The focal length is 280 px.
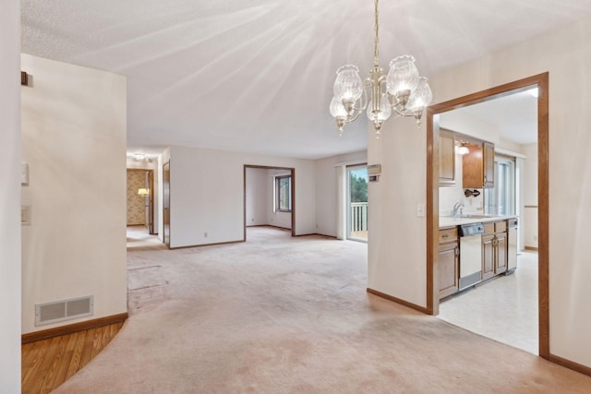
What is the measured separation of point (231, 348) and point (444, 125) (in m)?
3.25

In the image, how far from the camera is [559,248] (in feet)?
6.39

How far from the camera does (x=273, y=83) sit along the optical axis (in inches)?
112

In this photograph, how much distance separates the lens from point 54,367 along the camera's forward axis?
1.94 metres

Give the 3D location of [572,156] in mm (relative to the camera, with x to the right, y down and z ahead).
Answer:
(1835, -270, 1885)

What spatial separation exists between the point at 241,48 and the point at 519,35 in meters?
2.01

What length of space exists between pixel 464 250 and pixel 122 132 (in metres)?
3.84

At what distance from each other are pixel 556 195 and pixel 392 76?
148 centimetres

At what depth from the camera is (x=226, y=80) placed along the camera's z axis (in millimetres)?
2779

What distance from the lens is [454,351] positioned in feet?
6.90

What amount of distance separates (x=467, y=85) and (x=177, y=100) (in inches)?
118

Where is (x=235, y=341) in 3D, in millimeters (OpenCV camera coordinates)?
(-478, 1145, 2244)

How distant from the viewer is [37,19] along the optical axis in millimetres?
1814

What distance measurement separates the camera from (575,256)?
1879mm

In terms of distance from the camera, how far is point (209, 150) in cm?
649

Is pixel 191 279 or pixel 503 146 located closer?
pixel 191 279

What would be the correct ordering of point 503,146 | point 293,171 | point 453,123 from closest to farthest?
1. point 453,123
2. point 503,146
3. point 293,171

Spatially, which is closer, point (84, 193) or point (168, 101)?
point (84, 193)

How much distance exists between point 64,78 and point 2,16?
2140 millimetres

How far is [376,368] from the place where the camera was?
1892 mm

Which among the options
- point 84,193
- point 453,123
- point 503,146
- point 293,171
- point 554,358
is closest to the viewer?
point 554,358

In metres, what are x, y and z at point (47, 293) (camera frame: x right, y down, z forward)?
(-2.05, 0.80, 2.34)

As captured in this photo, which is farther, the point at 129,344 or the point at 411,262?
the point at 411,262
